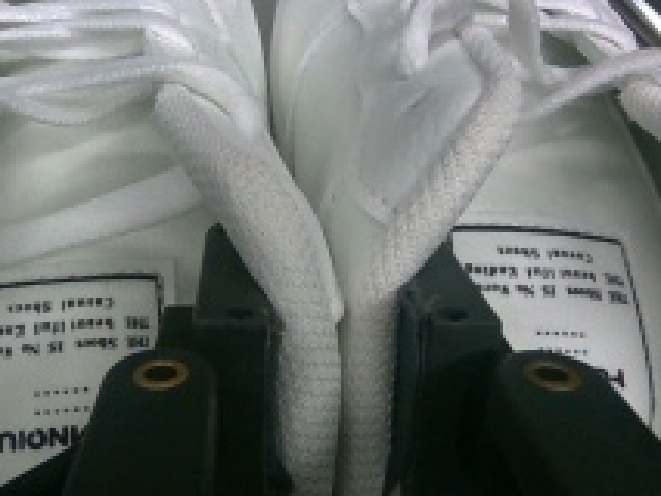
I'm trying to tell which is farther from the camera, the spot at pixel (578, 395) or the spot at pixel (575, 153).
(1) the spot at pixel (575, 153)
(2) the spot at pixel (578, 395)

(1)

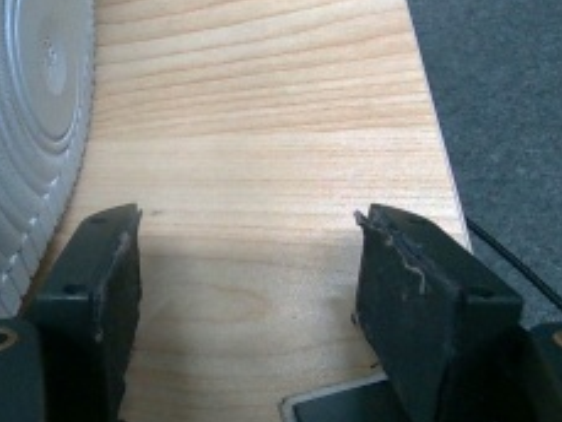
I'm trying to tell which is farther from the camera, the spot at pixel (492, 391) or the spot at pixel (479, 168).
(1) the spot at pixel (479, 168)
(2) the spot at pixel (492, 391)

(1)

